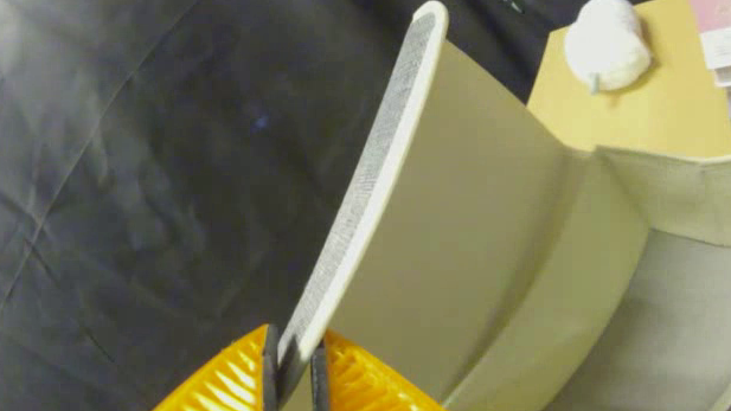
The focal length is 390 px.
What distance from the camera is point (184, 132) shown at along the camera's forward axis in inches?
22.23

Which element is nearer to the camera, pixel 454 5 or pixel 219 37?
pixel 219 37

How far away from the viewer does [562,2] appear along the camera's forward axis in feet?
2.223

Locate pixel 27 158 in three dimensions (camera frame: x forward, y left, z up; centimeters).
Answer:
(46.6, 56.0, 8.3)

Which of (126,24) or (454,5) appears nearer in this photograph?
(126,24)

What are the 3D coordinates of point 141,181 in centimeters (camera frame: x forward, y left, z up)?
(55.2, 35.9, 4.0)

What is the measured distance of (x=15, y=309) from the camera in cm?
49.0

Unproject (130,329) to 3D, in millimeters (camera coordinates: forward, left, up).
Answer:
(586, 416, -274)

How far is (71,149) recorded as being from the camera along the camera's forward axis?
497 millimetres

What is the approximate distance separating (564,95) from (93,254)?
868 millimetres

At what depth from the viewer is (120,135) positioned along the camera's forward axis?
0.526 metres

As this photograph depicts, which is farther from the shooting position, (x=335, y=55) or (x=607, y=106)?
(x=335, y=55)

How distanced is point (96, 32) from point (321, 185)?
0.506 meters

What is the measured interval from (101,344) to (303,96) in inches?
25.76

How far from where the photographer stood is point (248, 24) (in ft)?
1.864

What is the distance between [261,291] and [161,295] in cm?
18.0

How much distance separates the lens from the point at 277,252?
66.1 cm

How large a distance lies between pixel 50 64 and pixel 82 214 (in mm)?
310

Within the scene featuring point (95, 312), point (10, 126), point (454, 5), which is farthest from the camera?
point (454, 5)

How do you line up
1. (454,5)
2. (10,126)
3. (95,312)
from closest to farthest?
1. (10,126)
2. (95,312)
3. (454,5)

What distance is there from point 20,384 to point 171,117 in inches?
30.31

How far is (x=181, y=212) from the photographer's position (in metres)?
0.587

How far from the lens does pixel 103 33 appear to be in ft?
1.569
